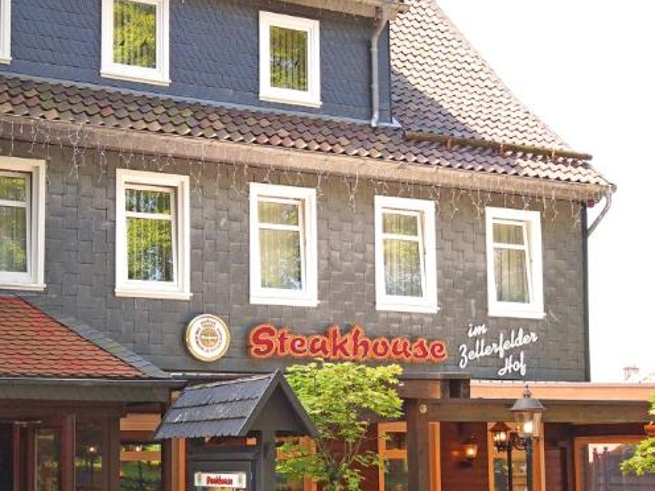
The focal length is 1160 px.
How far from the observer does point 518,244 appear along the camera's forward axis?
681 inches

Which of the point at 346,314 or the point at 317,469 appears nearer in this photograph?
the point at 317,469

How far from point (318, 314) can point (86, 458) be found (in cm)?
391

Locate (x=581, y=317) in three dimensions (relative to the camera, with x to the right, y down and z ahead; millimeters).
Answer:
(3787, 1077, 17365)

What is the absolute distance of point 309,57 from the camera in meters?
16.6

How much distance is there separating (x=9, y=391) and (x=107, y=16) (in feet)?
18.5

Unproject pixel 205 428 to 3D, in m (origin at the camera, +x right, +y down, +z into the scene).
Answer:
(-0.89, 1.34, 8.41)

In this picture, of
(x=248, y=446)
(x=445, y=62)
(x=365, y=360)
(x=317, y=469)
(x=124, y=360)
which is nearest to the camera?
(x=248, y=446)

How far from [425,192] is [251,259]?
292 centimetres

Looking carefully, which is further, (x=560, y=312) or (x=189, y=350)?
(x=560, y=312)

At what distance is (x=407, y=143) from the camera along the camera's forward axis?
16438mm

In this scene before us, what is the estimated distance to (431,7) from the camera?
799 inches

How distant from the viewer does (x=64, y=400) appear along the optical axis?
12.3 meters

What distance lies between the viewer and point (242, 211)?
1522cm

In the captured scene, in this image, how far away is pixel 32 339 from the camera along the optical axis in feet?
41.7

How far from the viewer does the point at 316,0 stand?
16.6 metres

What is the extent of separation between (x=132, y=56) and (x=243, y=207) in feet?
8.13

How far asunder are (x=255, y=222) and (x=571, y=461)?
7.28 metres

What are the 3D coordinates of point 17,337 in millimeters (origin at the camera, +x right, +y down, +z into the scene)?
(-3408, 1008, 12672)

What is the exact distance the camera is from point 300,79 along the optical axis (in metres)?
16.5

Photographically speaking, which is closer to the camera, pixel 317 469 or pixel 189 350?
pixel 317 469

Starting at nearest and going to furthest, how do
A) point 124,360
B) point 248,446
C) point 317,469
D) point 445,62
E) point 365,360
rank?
1. point 248,446
2. point 317,469
3. point 124,360
4. point 365,360
5. point 445,62

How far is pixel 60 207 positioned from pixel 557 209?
24.6 ft
